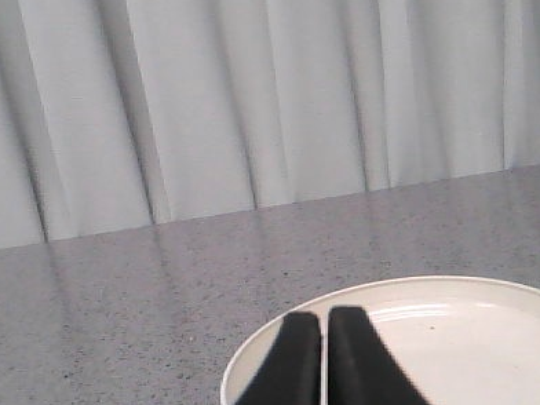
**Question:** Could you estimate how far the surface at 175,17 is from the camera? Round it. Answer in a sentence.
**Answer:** I'd say 0.74 m.

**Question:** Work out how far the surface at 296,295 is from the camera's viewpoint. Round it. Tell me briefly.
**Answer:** Estimated at 0.53 m.

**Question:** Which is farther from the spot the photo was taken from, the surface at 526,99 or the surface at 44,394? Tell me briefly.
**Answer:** The surface at 526,99, I'd say.

